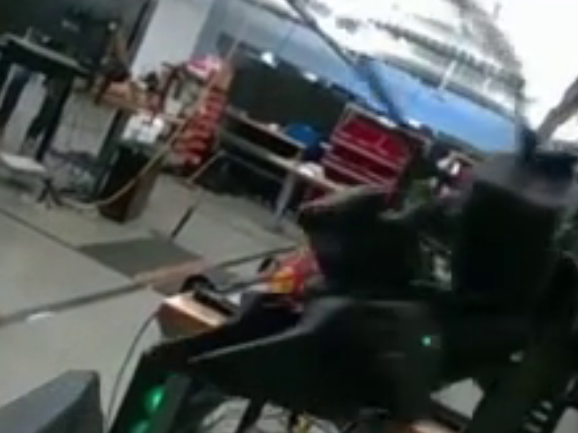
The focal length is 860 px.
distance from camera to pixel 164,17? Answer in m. 5.54 m
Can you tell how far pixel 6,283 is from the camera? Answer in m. 4.12 m
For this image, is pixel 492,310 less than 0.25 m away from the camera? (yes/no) no
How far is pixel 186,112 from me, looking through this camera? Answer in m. 5.54 m
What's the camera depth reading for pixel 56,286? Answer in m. 4.42 m
